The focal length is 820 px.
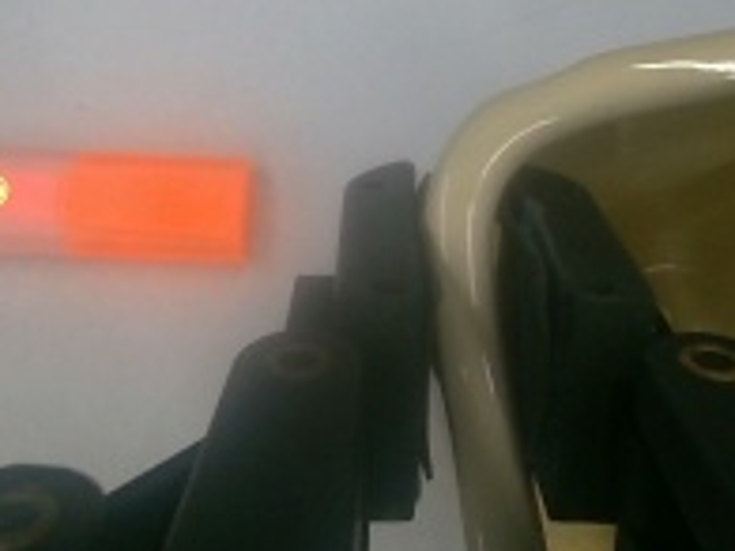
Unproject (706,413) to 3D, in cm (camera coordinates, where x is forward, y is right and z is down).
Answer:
(6.6, 2.8, 1.1)

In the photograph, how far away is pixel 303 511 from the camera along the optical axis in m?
0.059

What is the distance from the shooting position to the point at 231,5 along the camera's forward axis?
0.661 feet

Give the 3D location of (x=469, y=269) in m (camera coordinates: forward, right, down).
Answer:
(0.086, 0.011, -0.001)

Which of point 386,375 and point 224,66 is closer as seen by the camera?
point 386,375

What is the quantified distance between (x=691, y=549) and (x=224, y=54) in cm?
16.6

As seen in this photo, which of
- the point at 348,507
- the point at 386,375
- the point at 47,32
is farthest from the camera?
the point at 47,32

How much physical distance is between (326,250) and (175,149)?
0.146ft

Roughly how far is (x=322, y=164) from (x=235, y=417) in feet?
0.433

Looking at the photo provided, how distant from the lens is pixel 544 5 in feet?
0.651

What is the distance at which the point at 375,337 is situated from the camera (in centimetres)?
8.0

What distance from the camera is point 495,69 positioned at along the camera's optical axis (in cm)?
19.7

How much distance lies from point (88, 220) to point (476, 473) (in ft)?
0.414

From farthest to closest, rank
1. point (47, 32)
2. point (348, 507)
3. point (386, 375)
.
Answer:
point (47, 32)
point (386, 375)
point (348, 507)

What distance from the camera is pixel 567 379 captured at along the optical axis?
78mm

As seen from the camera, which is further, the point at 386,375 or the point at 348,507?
the point at 386,375

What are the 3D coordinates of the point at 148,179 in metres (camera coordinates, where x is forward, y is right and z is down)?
(0.181, -0.048, -0.021)

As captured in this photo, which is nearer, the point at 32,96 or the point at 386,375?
the point at 386,375

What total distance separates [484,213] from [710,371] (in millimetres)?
28

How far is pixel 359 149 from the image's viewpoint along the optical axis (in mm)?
195

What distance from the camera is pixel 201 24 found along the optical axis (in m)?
0.201

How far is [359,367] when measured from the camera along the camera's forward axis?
0.244ft
